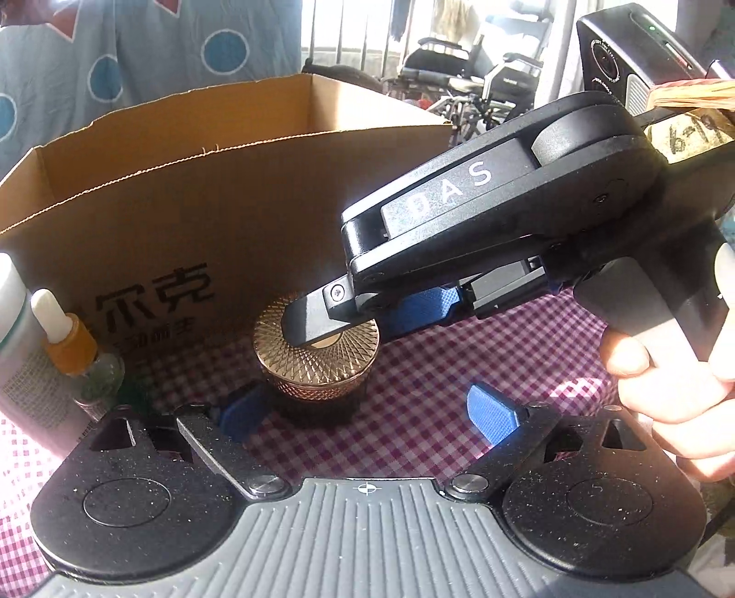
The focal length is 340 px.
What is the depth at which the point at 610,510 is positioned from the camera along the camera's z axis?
0.144 feet

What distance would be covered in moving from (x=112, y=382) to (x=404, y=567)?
0.131 m

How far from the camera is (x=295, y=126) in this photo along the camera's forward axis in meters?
0.319

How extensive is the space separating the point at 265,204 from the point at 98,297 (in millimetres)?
97

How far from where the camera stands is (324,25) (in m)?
1.151

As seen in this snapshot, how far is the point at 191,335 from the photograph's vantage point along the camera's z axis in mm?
184

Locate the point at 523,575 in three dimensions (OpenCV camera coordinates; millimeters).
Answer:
(24, 42, 37)

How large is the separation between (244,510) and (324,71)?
45.52 inches

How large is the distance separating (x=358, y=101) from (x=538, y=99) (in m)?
0.985

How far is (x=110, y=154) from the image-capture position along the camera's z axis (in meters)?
0.217

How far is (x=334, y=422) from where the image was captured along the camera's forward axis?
6.49 inches

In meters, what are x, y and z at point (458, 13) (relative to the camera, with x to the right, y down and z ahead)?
(0.461, -1.526, 1.288)

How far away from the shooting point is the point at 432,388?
0.608ft

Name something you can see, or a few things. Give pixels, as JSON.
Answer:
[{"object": "white tube", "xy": [19, 331]}]

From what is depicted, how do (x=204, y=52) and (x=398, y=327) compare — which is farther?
(x=204, y=52)

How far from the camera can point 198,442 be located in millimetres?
73

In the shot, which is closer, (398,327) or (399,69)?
(398,327)

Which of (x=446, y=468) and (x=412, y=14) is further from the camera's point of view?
(x=412, y=14)
